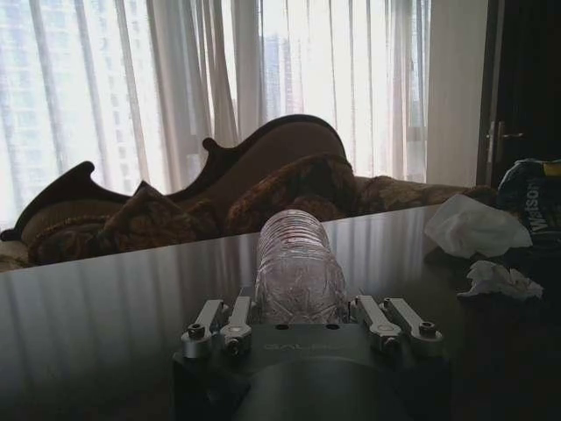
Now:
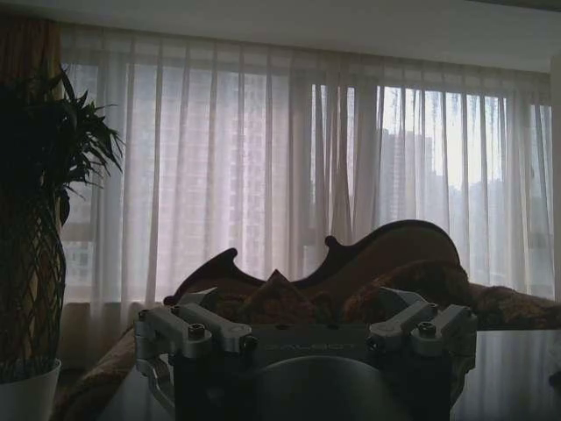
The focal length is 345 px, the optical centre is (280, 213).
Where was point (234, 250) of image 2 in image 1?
[90, 163]
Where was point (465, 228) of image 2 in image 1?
[351, 124]
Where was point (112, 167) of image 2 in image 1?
out of view
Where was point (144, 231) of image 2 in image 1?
out of view
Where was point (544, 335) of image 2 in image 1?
[421, 212]
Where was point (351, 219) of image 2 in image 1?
[235, 120]
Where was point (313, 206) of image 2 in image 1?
[190, 107]
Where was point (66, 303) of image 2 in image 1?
out of view
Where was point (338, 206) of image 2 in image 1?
[220, 106]
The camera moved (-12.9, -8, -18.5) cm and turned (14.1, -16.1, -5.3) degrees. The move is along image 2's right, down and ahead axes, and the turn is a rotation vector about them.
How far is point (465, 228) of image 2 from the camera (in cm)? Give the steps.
Match in image 1: (351, 124)
Lens distortion: small
Without the rotation = (351, 124) rotated by (-14.1, 16.1, 5.3) degrees = (462, 219)
Disparity in y = 219 − 228 = -9 px, too small to triangulate
Depth ≈ 270.4 cm
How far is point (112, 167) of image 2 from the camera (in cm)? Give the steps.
Match in image 1: out of view, so can't triangulate
Depth ≈ 233.2 cm
